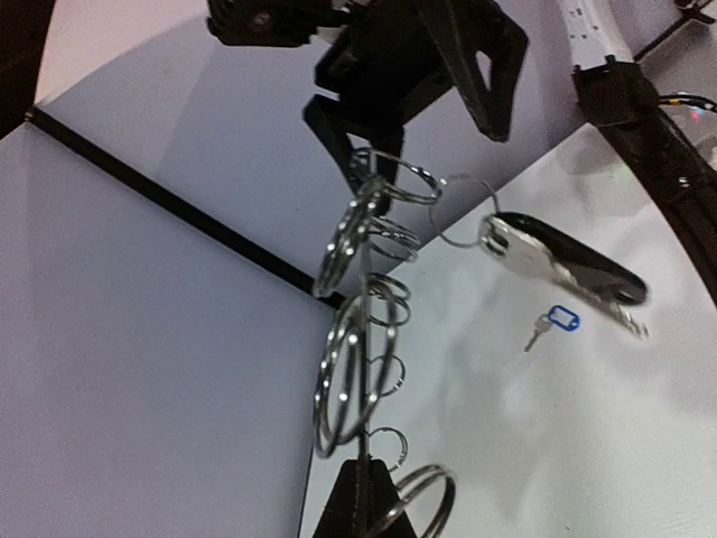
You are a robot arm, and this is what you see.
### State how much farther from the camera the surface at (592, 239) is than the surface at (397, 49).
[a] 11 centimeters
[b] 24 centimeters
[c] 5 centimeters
b

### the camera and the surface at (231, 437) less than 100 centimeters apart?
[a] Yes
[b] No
a

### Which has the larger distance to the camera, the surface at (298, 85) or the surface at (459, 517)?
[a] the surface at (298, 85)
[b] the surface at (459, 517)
a

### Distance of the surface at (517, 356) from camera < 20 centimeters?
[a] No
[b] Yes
a

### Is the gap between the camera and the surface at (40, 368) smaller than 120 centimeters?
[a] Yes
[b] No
a

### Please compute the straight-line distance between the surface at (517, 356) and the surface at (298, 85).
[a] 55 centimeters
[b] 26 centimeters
a

